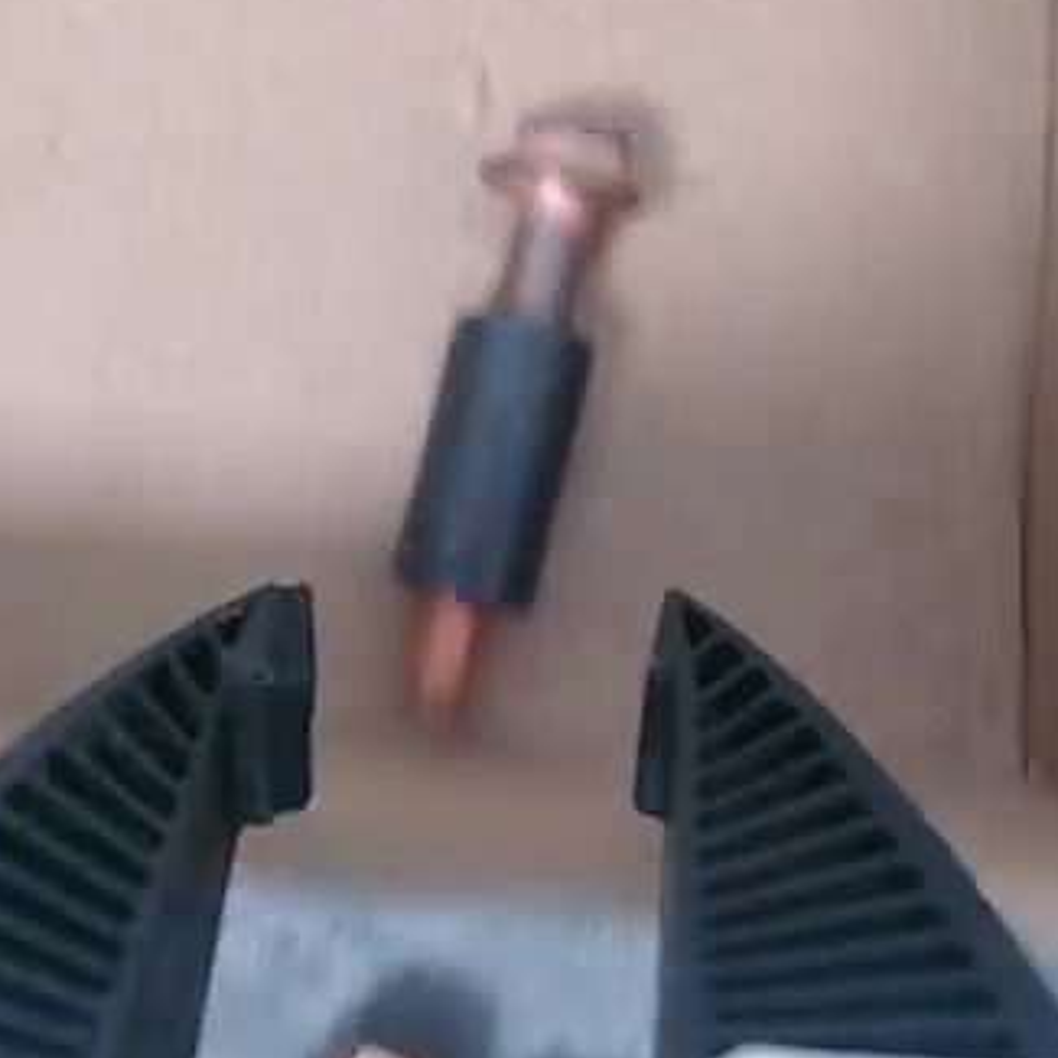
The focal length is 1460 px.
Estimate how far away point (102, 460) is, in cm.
19.0
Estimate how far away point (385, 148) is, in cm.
19.6
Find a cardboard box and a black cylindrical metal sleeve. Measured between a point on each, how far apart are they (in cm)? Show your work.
Cardboard box: pixel (30, 11), depth ≈ 19.7 cm
Black cylindrical metal sleeve: pixel (473, 538), depth ≈ 17.4 cm
Difference in the image plane ≈ 9.0 cm
Depth difference = 19.7 − 17.4 = 2.3 cm
Total distance = √(difference in the image plane² + depth difference²) = √(9.0² + 2.3²) = 9.3 cm
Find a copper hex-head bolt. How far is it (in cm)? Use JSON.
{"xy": [568, 180], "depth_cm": 18.6}
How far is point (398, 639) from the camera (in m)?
0.188
